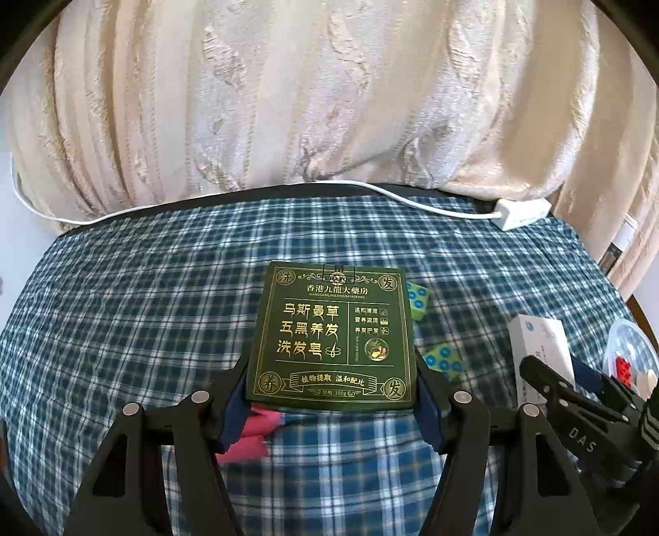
1. Give me the depth of the spot at pixel (209, 238).
29.7cm
2. closer one? the spot at pixel (199, 188) / the spot at pixel (324, 346)
the spot at pixel (324, 346)
3. How far are the spot at pixel (370, 304) and the spot at pixel (199, 188) from each other?
39.2cm
